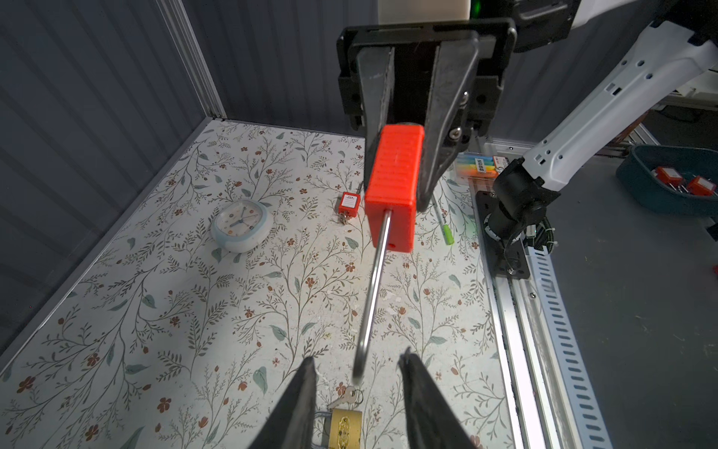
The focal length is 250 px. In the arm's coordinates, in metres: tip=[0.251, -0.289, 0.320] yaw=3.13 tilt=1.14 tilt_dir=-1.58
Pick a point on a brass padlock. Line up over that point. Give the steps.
Brass padlock: at (344, 427)
Spot straight below the gripper: (357, 370)
Error right in the image ≈ -0.017 m
Error up in the image ≈ -0.007 m
Image right, in the arm's axes = (cos(yaw), sin(yaw)) = (cos(3.13), sin(3.13)) = (-1.000, 0.012)
Image up, in the arm's axes = (-sin(yaw), cos(yaw)) = (-0.012, -1.000)
Move = error right · image right + error up · image up = -0.017 · (-1.000, 0.012) + (-0.007) · (-0.012, -1.000) = (0.017, 0.007) m
Goal = tip + move = (0.251, -0.289) + (0.017, 0.007) = (0.268, -0.282) m
Length of the move = √(0.017² + 0.007²) = 0.018 m
Lined up before the move (within 0.02 m)? 0.018 < 0.02, so yes
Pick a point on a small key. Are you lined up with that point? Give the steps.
Small key: at (348, 397)
Spot straight below the gripper: (357, 370)
Error right in the image ≈ -0.013 m
Error up in the image ≈ 0.025 m (measured parallel to the ground, though from here the point appears below the landing spot)
Image right, in the arm's axes = (cos(yaw), sin(yaw)) = (cos(3.13), sin(3.13)) = (-1.000, 0.012)
Image up, in the arm's axes = (-sin(yaw), cos(yaw)) = (-0.012, -1.000)
Move = error right · image right + error up · image up = -0.013 · (-1.000, 0.012) + 0.025 · (-0.012, -1.000) = (0.013, -0.025) m
Goal = tip + move = (0.251, -0.289) + (0.013, -0.025) = (0.264, -0.314) m
Length of the move = √(0.013² + (-0.025)²) = 0.028 m
Lined up (within 0.02 m)? 0.028 ≥ 0.02, so no
